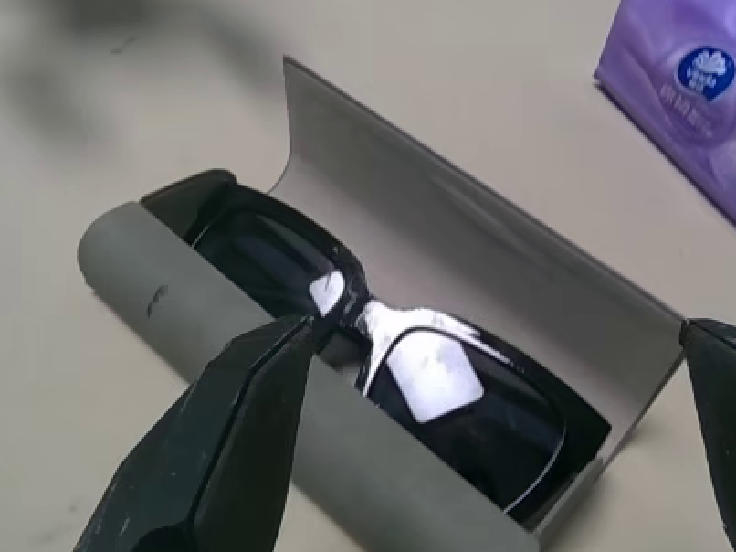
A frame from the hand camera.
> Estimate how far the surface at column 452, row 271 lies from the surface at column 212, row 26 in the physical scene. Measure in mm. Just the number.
177
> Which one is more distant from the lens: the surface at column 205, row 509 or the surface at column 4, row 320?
surface at column 4, row 320
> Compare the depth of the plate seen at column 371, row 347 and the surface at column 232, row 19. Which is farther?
No plate in this image.
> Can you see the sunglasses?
Yes.
